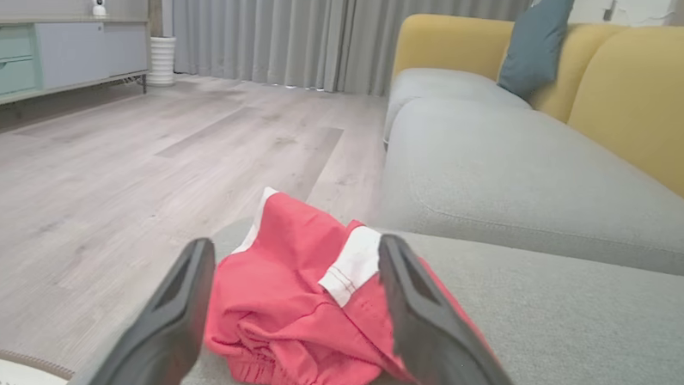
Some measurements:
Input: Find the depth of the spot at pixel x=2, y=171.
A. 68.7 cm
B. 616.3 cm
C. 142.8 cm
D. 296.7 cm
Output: C.
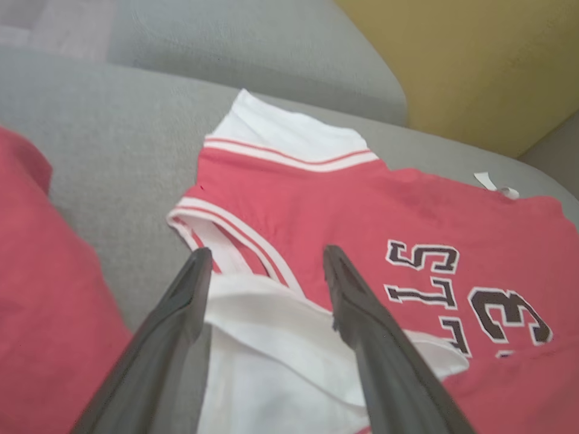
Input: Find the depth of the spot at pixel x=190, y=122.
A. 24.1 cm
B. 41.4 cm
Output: A.
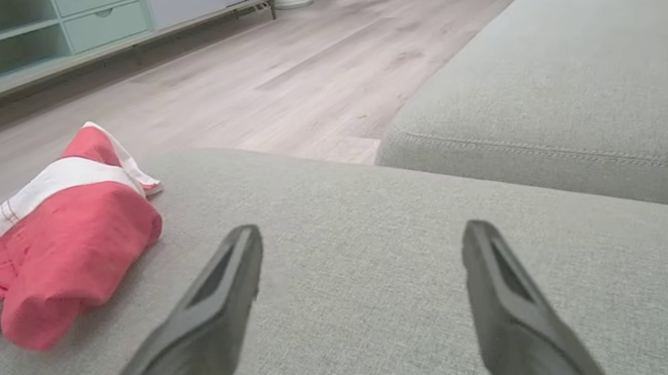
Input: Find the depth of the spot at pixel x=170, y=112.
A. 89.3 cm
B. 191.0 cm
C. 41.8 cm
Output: B.
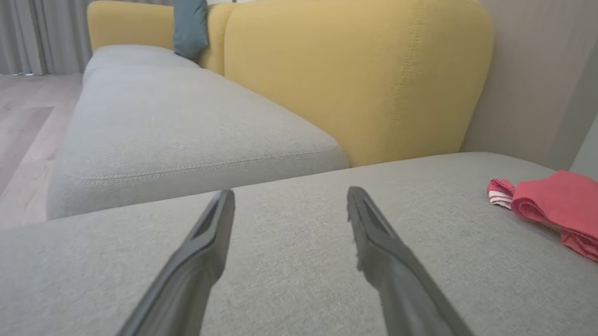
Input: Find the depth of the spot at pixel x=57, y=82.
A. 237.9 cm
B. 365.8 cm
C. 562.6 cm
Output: A.
